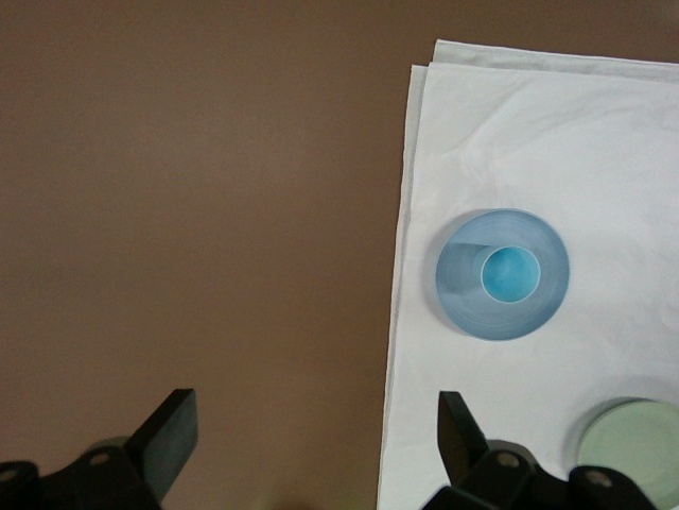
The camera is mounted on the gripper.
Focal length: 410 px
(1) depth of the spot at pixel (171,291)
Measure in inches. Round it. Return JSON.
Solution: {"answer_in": 25}
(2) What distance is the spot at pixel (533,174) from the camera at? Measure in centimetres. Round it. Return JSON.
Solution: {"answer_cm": 59}
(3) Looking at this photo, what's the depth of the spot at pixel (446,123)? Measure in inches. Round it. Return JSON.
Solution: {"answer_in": 23}
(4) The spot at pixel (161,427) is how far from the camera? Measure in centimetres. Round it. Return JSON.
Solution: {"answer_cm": 12}
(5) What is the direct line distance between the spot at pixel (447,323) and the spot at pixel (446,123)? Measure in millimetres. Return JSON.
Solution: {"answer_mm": 294}
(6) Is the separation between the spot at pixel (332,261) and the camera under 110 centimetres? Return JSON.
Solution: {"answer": true}
